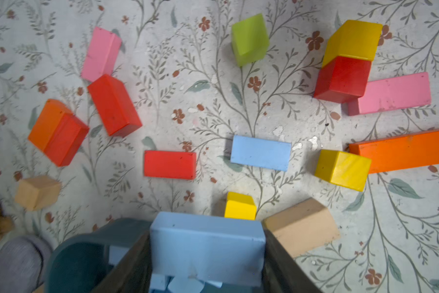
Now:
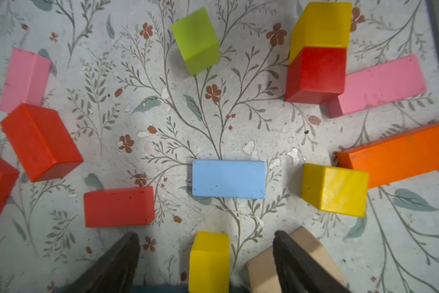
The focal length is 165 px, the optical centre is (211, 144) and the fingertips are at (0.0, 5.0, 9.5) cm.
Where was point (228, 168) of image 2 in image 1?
[261, 144]
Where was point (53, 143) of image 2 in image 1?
[126, 108]
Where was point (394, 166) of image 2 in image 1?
[393, 159]
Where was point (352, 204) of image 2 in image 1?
[354, 181]
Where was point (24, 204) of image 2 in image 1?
[91, 153]
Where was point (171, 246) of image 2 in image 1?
[206, 200]
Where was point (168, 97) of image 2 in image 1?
[217, 82]
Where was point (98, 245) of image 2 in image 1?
[148, 192]
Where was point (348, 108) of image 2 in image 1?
[364, 109]
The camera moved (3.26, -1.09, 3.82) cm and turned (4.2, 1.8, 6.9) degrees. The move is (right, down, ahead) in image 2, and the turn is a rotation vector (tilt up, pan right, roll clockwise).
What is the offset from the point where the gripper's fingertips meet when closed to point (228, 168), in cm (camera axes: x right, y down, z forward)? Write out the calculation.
Same point in image 1: (261, 144)
Lens distortion: small
Corrected for the turn = (261, 144) rotated by (-4.2, -1.8, -6.9) degrees = (256, 150)
Parallax in x = 256 - 228 = 28 px
Pixels from centre = 256 - 211 = 45 px
Depth = (focal length * move right - pixels from centre * move ahead) / parallax = (165 * 3.26 - 45 * 3.82) / 28 = (537.9 - 171.9) / 28 = 366 / 28 = 13.1 cm
Right of the camera ≈ 1.4 cm
Down from the camera ≈ 1.7 cm
From the fingertips = (right, down, depth) - fingertips = (1.4, 1.7, 13.1) - (0.0, 5.0, 9.5) = (1.4, -3.3, 3.6) cm
Between the fingers? no
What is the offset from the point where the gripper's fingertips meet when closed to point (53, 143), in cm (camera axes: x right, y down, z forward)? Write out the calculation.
Same point in image 1: (126, 108)
Lens distortion: small
Corrected for the turn = (126, 108) rotated by (-4.2, -1.8, -6.9) degrees = (117, 131)
Parallax in x = 117 - 53 = 64 px
Pixels from centre = 117 - 211 = -94 px
Depth = (focal length * move right - pixels from centre * move ahead) / parallax = (165 * 3.26 - (-94) * 3.82) / 64 = (537.9 - (-359.08)) / 64 = 896.98 / 64 = 14.0 cm
Right of the camera = (x - centre x) * depth / focal length = (53 - 211) * 14.0 / 165 = -13.4 cm
Down from the camera = (y - centre y) * depth / focal length = (143 - 144) * 14.0 / 165 = -0.1 cm
From the fingertips = (right, down, depth) - fingertips = (-13.4, -0.1, 14.0) - (0.0, 5.0, 9.5) = (-13.4, -5.1, 4.5) cm
Between the fingers? no
